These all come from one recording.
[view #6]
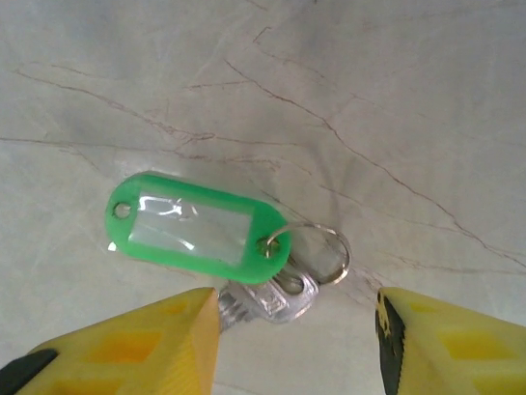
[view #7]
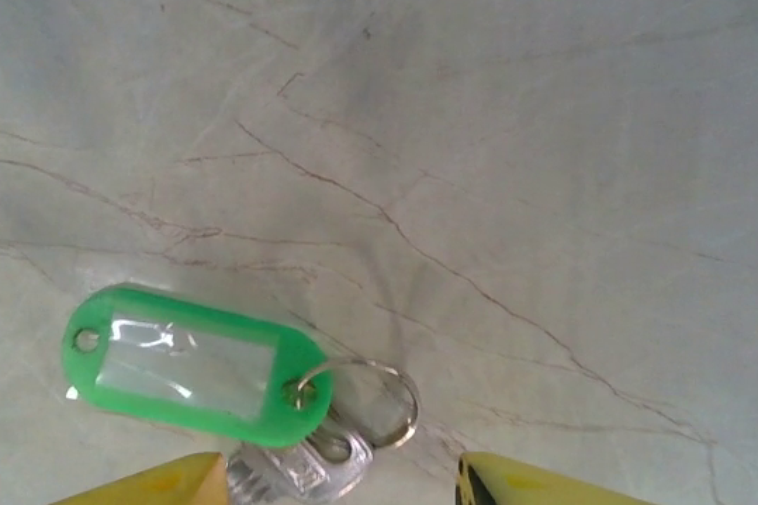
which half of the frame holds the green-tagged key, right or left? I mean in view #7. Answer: left
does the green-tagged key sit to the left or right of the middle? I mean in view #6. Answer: left
